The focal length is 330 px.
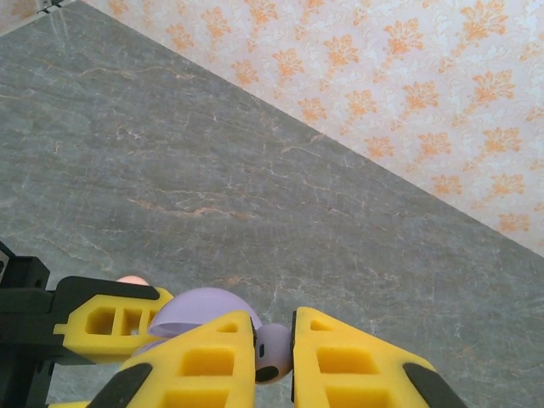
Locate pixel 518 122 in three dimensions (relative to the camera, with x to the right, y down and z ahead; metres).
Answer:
(0.358, -0.116, 0.485)

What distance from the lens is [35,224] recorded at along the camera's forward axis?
416 millimetres

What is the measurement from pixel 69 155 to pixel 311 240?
1.240 feet

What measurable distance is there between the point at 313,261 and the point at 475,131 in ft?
1.076

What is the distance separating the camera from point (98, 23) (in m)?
0.636

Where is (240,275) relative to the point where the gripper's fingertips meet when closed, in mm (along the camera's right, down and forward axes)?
(-48, 67, 362)

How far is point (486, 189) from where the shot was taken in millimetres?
587

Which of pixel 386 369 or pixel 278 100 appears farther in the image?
pixel 278 100

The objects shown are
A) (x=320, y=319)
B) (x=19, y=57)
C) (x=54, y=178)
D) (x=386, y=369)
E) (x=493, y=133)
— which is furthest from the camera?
(x=19, y=57)

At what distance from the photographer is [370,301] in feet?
1.601

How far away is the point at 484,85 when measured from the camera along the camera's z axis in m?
0.468

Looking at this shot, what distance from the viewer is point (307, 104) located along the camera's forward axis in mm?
615

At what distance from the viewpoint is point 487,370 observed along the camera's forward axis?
1.581 ft

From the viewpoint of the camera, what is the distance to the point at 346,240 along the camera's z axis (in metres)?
0.532

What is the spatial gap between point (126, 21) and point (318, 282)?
617mm

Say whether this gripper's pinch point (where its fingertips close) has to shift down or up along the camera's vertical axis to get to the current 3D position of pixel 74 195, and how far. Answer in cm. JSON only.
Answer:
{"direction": "up", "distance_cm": 4.4}

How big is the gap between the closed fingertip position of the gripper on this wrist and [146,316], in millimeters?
73

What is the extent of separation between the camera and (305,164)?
591 mm

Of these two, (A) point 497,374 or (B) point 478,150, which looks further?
(B) point 478,150

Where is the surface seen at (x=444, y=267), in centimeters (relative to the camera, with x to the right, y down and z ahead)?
(28.5, 11.2, 55.8)

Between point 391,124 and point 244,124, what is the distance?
0.848 feet

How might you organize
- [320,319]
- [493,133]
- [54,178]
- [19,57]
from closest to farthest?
[320,319] → [54,178] → [493,133] → [19,57]

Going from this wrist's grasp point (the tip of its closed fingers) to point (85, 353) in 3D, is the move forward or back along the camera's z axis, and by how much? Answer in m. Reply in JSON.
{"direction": "forward", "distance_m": 0.031}

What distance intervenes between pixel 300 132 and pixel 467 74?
28.2cm

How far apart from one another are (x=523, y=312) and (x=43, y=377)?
67.1 cm

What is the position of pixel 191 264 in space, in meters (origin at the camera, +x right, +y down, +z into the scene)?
(-0.112, 0.085, 0.444)
